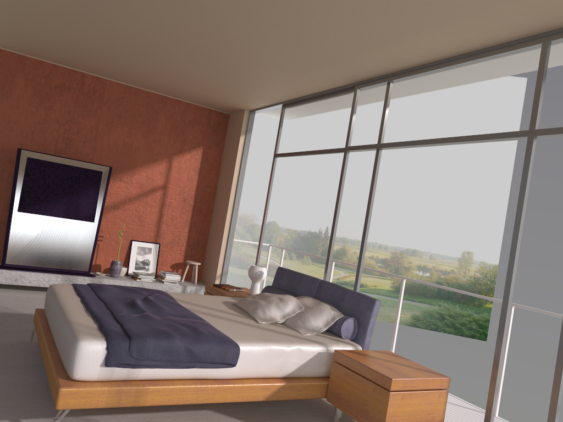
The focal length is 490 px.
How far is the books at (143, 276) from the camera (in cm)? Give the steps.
Opposite edges: (134, 275), (154, 277)
Actual span: about 30.1 cm
Span in the image = sqrt((154 - 134)^2 + (277 - 275)^2) = 20 px
Distance from the camera = focal length * actual span / span in the image = 490 * 30.1 / 20 = 737.5 cm
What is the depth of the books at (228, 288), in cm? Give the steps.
Opposite edges: (213, 284), (243, 291)
Actual span: about 36.4 cm
Span in the image = sqrt((243 - 213)^2 + (291 - 284)^2) = 31 px
Distance from the camera = focal length * actual span / span in the image = 490 * 36.4 / 31 = 575.4 cm
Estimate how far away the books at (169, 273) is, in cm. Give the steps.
Opposite edges: (158, 272), (180, 275)
Actual span: about 33.6 cm
Span in the image = sqrt((180 - 158)^2 + (275 - 272)^2) = 22 px
Distance from the camera = focal length * actual span / span in the image = 490 * 33.6 / 22 = 748.4 cm
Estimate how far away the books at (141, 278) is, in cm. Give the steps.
Opposite edges: (131, 276), (155, 279)
Actual span: about 36.8 cm
Span in the image = sqrt((155 - 131)^2 + (279 - 276)^2) = 24 px
Distance from the camera = focal length * actual span / span in the image = 490 * 36.8 / 24 = 751.3 cm
